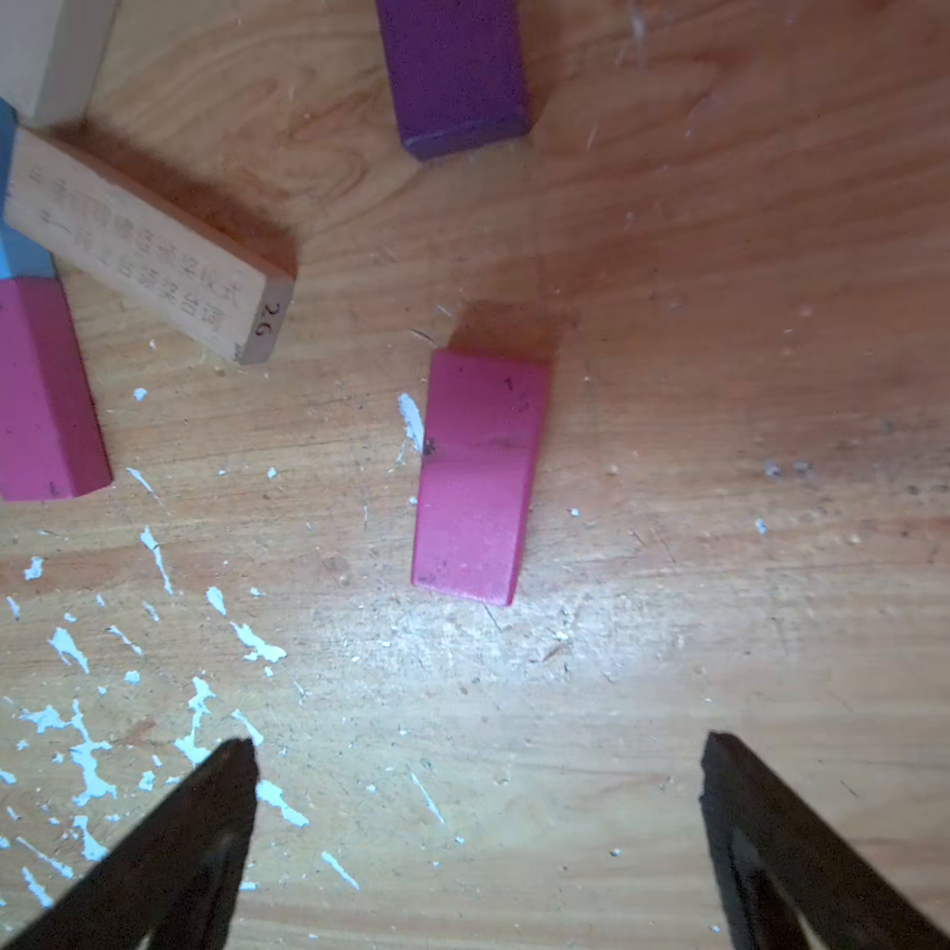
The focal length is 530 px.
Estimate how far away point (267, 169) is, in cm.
14.2
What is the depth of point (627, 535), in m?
0.15
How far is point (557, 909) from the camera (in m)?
0.19
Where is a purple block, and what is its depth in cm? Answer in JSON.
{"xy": [452, 41], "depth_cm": 11.3}
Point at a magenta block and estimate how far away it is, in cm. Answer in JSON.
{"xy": [9, 318], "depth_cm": 15.1}
